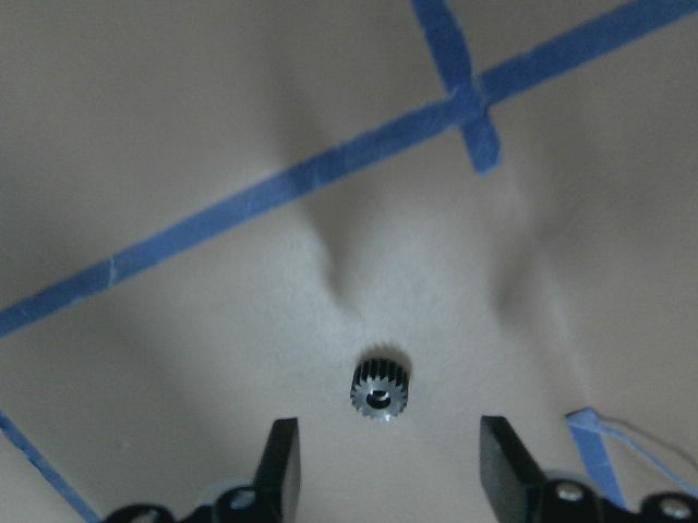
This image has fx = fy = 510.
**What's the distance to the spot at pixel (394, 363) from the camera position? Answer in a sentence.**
The spot at pixel (394, 363) lies at roughly 19.4 centimetres from the camera.

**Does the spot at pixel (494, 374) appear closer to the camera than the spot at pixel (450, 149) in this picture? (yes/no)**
no

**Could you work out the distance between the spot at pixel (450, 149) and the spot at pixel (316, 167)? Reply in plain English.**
Straight-line distance, the spot at pixel (450, 149) to the spot at pixel (316, 167): 4.3 centimetres.

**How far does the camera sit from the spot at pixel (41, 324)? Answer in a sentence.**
Relative to the camera, the spot at pixel (41, 324) sits at a depth of 20.7 centimetres.

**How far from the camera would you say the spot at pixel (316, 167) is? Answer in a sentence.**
Looking through the camera, the spot at pixel (316, 167) is about 16.4 centimetres away.

